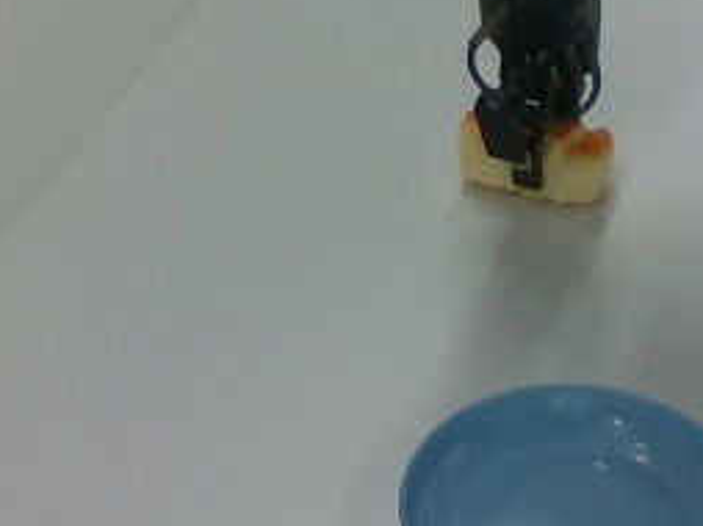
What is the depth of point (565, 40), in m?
1.098
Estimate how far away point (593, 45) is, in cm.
119.4
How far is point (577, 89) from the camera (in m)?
1.195
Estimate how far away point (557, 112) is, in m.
1.219
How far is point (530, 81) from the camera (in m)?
1.120
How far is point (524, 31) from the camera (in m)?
1.091
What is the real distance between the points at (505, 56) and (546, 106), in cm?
5.1
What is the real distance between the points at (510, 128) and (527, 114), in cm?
3.8
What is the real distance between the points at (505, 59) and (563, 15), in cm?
5.3
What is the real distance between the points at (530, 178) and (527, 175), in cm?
0.4
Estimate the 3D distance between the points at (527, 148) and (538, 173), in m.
0.038
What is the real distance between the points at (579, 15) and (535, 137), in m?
0.097
